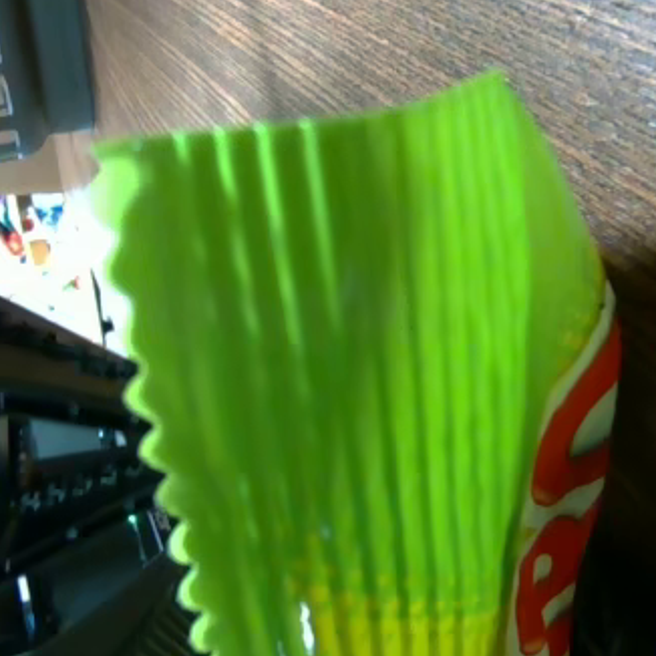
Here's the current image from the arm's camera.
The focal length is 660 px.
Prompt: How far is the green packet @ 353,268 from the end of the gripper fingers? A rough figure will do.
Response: around 6 cm

